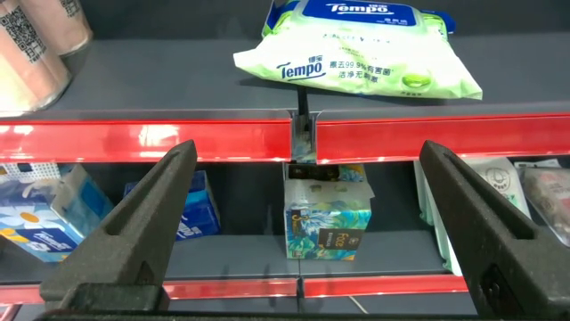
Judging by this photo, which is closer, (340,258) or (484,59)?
(484,59)

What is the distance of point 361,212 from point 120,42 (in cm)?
39.9

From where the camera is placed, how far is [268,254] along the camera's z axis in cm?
61.8

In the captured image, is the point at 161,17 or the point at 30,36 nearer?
the point at 30,36

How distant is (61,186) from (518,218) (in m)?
0.596

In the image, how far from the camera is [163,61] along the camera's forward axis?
0.319 m

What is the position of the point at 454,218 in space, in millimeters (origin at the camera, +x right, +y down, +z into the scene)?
(58, 20, 98)

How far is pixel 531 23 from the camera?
0.362 metres

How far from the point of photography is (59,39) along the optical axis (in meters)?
0.311

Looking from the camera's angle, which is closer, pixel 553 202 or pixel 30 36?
pixel 30 36

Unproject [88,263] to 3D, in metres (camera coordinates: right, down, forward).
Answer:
(-0.046, 0.024, 0.067)

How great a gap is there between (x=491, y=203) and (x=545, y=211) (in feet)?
2.552

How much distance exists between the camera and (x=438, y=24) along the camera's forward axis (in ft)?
0.846

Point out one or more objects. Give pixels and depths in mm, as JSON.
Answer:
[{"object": "dark patterned tissue box", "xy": [325, 222], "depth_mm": 482}]

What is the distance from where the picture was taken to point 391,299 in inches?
24.25

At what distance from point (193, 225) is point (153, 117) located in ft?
1.287

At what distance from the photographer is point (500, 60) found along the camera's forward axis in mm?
311

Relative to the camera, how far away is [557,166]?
0.673m
